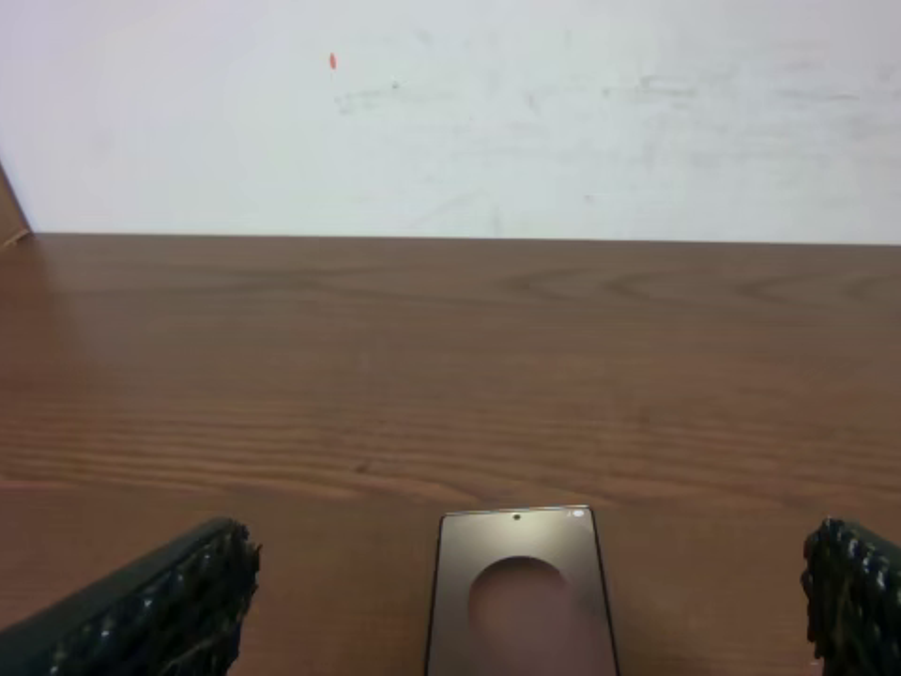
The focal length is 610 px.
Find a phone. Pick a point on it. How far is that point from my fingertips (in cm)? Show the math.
Where the fingertips would meet: at (528, 554), depth ≈ 9.5 cm
Phone: at (519, 613), depth ≈ 26.4 cm
Forward = object depth − fingertip depth = 26.4 − 9.5 = 16.9 cm
Right of the fingertips ≈ -0.6 cm
Down from the fingertips ≈ 8.6 cm
Straight-line distance = √(forward² + right² + down²) = √(16.9² + (-0.6)² + 8.6²) = 19.0 cm
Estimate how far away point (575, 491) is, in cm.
32.5
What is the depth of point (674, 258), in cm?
57.0
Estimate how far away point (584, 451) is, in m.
0.351
